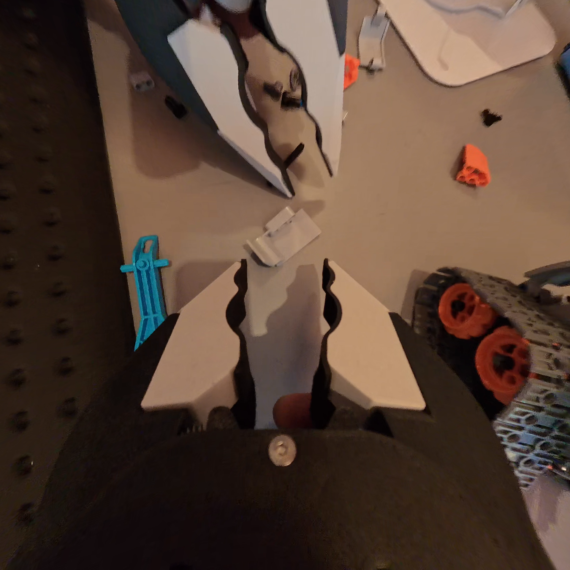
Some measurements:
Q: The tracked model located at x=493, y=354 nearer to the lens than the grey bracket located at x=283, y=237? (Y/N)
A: Y
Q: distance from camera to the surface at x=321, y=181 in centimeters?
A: 19.2 centimeters
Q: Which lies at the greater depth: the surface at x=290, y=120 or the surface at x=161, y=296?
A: The surface at x=290, y=120
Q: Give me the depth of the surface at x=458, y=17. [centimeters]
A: 24.0 centimeters
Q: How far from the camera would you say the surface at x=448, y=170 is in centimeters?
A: 20.8 centimeters
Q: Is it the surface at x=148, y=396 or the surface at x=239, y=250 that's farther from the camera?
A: The surface at x=239, y=250
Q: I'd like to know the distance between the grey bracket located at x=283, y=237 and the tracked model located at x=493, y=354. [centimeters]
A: 14.4 centimeters
